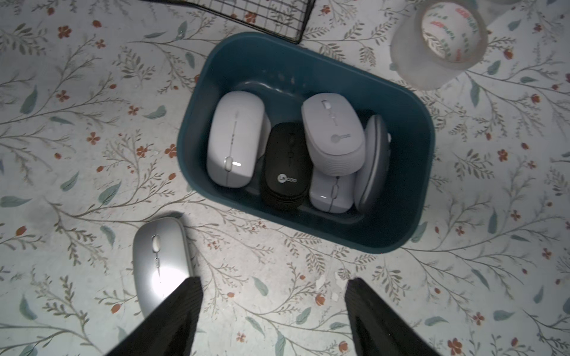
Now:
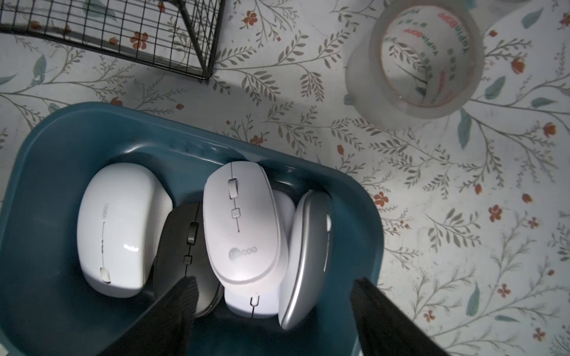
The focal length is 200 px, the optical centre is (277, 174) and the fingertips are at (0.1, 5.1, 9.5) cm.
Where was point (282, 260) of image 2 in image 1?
[365, 148]
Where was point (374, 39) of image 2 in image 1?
[418, 17]
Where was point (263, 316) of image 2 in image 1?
[338, 210]
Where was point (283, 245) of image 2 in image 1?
[365, 139]
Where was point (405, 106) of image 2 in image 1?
[439, 60]
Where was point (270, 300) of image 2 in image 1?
[344, 197]
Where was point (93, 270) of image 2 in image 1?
[221, 159]
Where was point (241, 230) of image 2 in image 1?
[338, 124]
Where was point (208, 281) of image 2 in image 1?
[304, 172]
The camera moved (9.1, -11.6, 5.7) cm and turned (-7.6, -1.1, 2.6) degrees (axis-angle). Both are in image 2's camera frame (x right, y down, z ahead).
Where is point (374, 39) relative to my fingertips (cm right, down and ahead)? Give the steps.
Same point in image 1: (418, 17)
Lens distortion: small, but non-square pixels can throw off triangulation
Estimated depth ≈ 15.8 cm
Right of the camera ≈ 7.7 cm
Down from the camera ≈ -10.0 cm
Offset = (right, down, depth) - fingertips = (7.7, -10.0, 15.8) - (0.1, 5.1, 9.5) = (7.6, -15.1, 6.3) cm
If I closed now, would that point be between the fingertips? no
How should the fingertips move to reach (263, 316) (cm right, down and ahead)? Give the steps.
Same point in image 1: (338, 210)
Lens distortion: small
With the camera's turn undone = (338, 210) rotated by (7.6, 1.1, -2.6) degrees = (342, 180)
Disparity in y = 180 - 316 = -136 px
Pixels from centre = 180 - 174 = 6 px
Depth = (focal length * move down - pixels from centre * move ahead) / disparity = (200 * (-11.6) - 6 * 5.7) / (-136) = (-2320 - 34.2) / (-136) = -2354.2 / (-136) = 17.3 cm
Right of the camera ≈ -1.2 cm
Down from the camera ≈ 11.5 cm
Offset = (right, down, depth) - fingertips = (-1.2, 11.5, 17.3) - (0.1, 5.1, 9.5) = (-1.3, 6.4, 7.8) cm
If I closed now, would that point be between the fingertips? no
